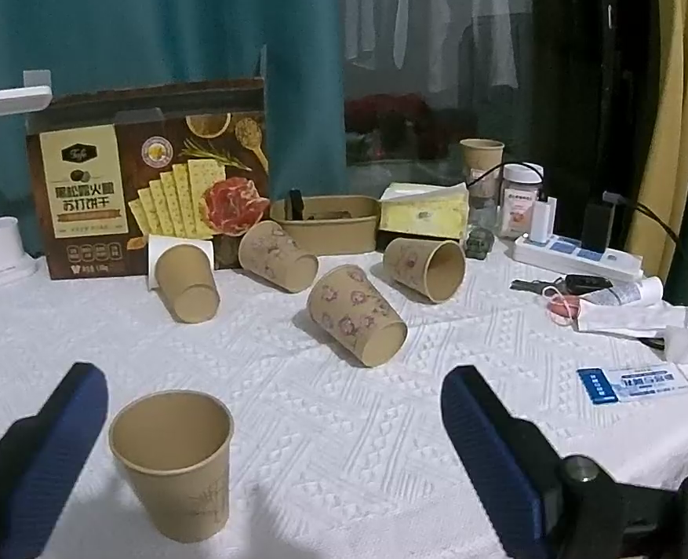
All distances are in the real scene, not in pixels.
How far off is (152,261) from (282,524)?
381mm

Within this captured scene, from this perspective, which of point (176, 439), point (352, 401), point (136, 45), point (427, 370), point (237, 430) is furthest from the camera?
point (136, 45)

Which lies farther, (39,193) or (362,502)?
(39,193)

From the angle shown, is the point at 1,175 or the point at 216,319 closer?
the point at 216,319

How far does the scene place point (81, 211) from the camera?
0.576 metres

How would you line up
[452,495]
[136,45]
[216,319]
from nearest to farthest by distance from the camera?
[452,495]
[216,319]
[136,45]

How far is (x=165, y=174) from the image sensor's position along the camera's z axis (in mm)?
585

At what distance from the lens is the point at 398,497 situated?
1.037 feet

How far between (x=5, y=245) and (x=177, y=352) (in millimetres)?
381

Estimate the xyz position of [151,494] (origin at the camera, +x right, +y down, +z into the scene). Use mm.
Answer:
(-106, 127, 242)

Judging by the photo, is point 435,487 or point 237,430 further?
point 237,430

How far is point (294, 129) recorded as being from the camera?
69.9 cm

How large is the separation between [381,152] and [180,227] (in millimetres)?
677

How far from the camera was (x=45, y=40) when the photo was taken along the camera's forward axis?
1.801ft

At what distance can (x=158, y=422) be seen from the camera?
28.5 cm

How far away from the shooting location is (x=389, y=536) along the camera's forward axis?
0.284 metres

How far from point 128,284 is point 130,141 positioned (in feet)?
0.635

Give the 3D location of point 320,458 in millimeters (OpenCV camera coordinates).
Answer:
(-15, 137, 350)

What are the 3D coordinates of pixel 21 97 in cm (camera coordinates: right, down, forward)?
(-37.6, -21.1, 44.3)

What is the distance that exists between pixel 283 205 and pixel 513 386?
46.6 centimetres

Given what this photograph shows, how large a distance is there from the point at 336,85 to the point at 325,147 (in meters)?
0.100

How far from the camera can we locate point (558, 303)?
53.2 cm

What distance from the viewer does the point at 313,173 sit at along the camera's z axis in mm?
744
